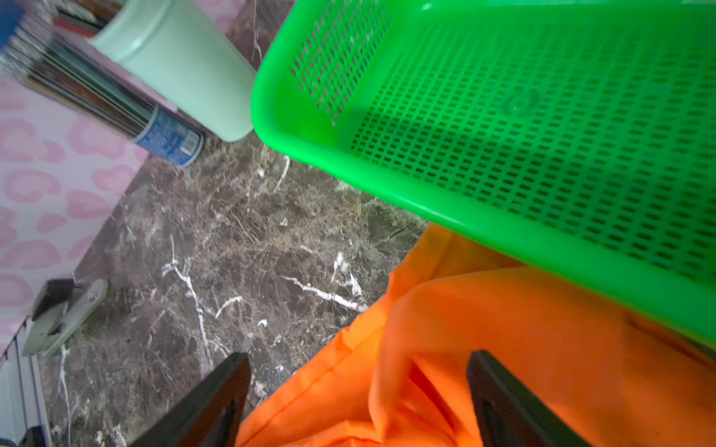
Prompt: Relative to the gripper, is the mint pen cup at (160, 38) on the left? (Y/N)
Response: Y.

Prompt: how much up/down does the arm need to go, in the tool frame, to face the mint pen cup straight on
Give it in cm.
Response: Roughly 13.1 cm up.

Prompt: what's the forward distance to the mint pen cup from the fingertips along the gripper's axis
Give it in cm.
Response: Approx. 23.5 cm.

